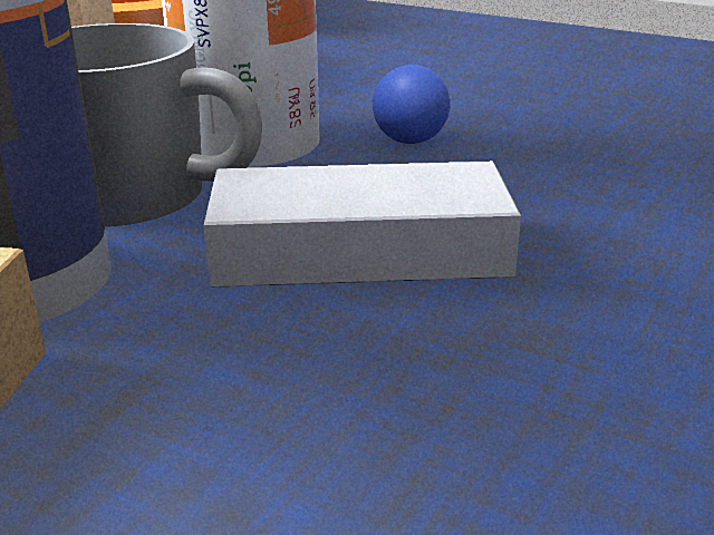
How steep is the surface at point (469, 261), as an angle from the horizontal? 90 deg
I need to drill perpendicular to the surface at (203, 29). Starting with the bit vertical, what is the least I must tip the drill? 90 deg
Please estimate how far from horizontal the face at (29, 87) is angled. 90 deg
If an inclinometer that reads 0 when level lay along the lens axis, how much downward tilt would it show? 29 deg
